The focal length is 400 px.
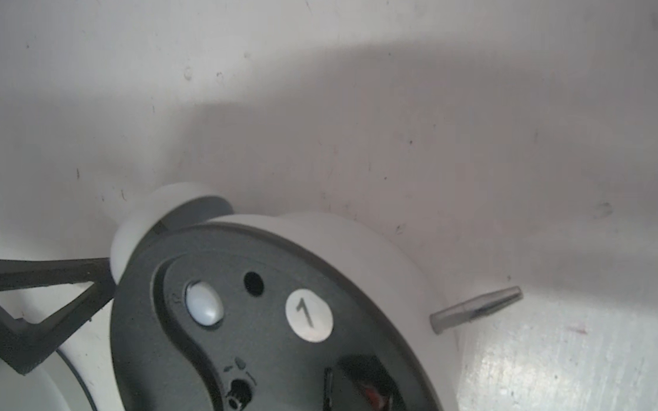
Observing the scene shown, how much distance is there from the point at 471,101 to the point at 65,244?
22.5cm

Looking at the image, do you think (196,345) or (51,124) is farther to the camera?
(51,124)

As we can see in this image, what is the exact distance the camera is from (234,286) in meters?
0.094

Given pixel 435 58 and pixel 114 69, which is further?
pixel 114 69

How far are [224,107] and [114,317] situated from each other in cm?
8.3

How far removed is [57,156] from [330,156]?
162 millimetres

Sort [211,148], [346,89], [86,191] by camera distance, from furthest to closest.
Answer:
[86,191]
[211,148]
[346,89]

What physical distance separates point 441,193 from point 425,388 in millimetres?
65

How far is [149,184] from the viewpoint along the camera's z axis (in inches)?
7.11

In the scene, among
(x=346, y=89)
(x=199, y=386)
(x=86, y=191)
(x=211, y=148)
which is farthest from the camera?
(x=86, y=191)

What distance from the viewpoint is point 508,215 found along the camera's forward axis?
121 mm

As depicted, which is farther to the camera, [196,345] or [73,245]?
[73,245]

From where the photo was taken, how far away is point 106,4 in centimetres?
17.2

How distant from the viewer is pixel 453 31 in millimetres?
121

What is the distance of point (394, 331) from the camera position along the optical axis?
0.079m

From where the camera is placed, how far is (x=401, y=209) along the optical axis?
0.439 feet

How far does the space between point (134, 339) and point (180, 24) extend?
112 millimetres

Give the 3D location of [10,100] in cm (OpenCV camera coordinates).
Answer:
(-17.9, -5.4, 21.4)

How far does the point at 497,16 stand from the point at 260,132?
0.080 meters

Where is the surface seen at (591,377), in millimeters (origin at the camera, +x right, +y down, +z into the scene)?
(77, 48, 119)

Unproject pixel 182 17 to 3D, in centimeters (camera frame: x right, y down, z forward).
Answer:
(-5.7, -6.6, 15.7)

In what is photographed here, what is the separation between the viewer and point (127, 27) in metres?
0.169

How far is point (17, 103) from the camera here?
0.694 ft
